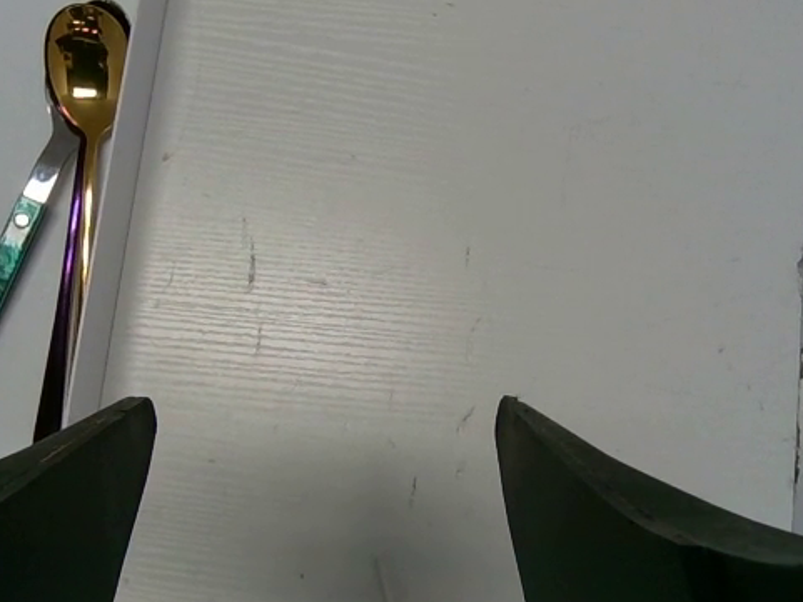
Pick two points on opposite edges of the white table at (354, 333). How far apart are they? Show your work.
Real size ≈ 33.7 cm
Edges: (116, 323), (798, 354)
Apparent size = √((798 − 116)² + (354 − 323)²) = 683 px
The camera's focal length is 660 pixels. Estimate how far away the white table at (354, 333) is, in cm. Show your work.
Depth = focal length × real size / apparent size = 660 × 33.7 / 683 = 32.6 cm
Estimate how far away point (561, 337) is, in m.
0.321
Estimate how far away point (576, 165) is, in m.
0.328
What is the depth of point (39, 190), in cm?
30.5
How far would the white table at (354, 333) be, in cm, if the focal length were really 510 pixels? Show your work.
Depth = focal length × real size / apparent size = 510 × 33.7 / 683 = 25.2 cm
